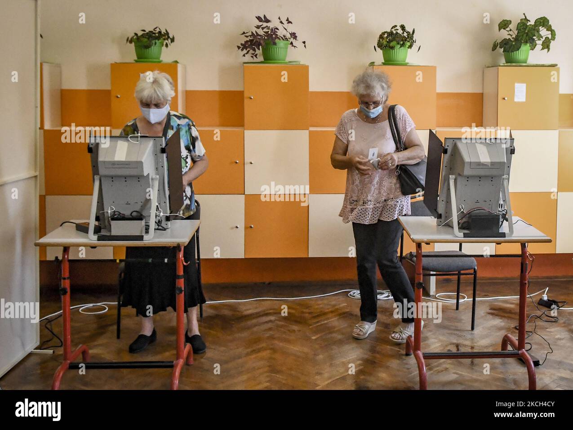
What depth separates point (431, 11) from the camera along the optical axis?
5108 millimetres

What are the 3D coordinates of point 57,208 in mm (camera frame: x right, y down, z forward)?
(-1720, -46, 4820)

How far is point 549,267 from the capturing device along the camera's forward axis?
529 centimetres

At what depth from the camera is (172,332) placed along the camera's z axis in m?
4.02

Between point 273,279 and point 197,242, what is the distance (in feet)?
4.53

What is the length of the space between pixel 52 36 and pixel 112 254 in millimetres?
1763

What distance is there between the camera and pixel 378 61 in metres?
5.08

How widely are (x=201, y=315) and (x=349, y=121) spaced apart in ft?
5.39

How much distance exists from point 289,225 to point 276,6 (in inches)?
68.0

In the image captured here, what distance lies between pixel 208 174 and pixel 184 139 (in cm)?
133

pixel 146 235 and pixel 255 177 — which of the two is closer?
pixel 146 235

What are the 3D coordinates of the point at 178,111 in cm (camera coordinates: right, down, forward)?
(-82, -78, 487)

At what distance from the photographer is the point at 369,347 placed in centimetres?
375

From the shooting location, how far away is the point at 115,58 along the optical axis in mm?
5040

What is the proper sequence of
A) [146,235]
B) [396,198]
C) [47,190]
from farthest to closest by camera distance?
[47,190], [396,198], [146,235]

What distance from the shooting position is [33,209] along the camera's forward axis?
3.64 meters

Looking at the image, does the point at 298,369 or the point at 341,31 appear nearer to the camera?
the point at 298,369

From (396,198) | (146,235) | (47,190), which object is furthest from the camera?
(47,190)

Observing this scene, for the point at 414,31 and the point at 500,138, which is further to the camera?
the point at 414,31

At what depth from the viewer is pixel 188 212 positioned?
3.55 metres

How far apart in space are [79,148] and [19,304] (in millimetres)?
1615

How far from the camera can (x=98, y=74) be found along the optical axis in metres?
5.04

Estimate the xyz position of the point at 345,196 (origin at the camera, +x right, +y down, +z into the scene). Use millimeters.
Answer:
(348, -109, 3766)
